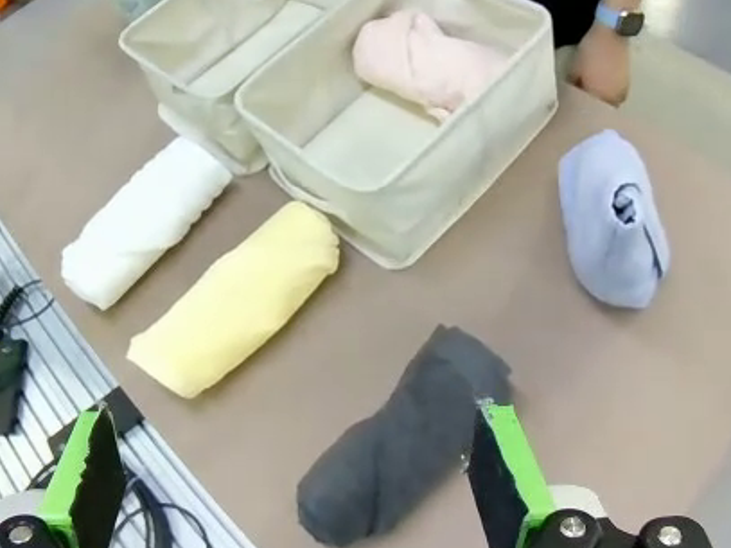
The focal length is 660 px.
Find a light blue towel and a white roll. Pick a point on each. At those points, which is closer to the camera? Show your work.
Light blue towel: pixel (615, 234), depth ≈ 42.5 cm
White roll: pixel (176, 187), depth ≈ 71.7 cm
Depths: 42.5 < 71.7
Answer: light blue towel
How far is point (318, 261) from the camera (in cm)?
63.1
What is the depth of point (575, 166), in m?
0.604
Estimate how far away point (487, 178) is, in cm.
65.9
